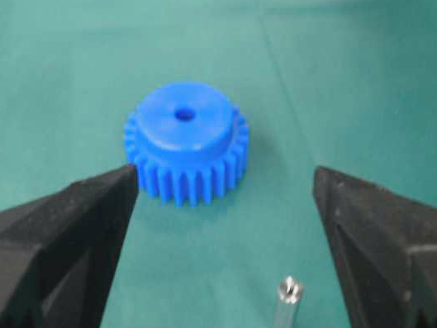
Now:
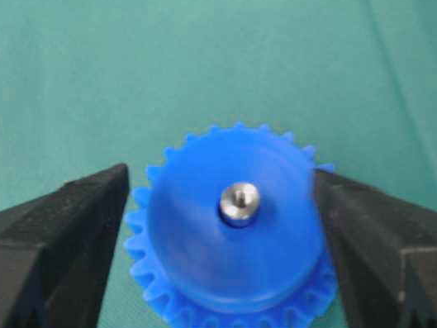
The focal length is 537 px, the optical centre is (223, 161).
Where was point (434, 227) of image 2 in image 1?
on the gripper
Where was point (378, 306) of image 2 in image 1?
on the gripper
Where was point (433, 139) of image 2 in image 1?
[302, 109]
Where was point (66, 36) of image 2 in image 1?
[89, 55]
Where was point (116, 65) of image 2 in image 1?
[118, 70]
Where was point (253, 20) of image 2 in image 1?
[202, 50]
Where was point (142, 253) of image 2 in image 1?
[131, 142]
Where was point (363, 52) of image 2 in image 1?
[265, 67]
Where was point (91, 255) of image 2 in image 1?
on the gripper
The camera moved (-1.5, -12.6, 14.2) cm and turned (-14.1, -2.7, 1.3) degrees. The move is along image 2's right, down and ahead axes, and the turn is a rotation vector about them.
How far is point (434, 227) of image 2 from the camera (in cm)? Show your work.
In image 1: it moves with the camera, so can't triangulate
Depth: about 10.3 cm
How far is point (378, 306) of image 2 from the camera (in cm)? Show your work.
In image 1: it moves with the camera, so can't triangulate
Depth: about 12.0 cm
